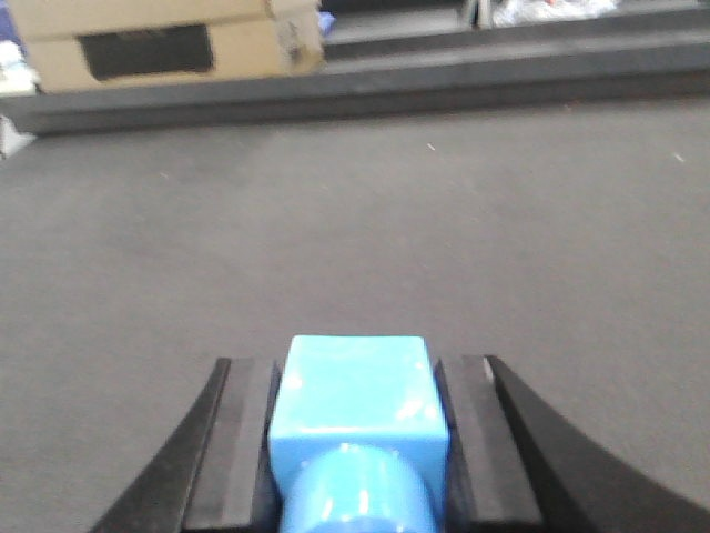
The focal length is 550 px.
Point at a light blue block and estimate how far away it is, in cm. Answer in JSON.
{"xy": [363, 391], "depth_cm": 9.6}
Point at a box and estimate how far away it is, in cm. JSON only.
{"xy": [100, 44], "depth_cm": 90.2}
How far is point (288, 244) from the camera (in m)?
0.627
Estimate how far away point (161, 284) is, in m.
0.601
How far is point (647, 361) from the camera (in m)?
0.429
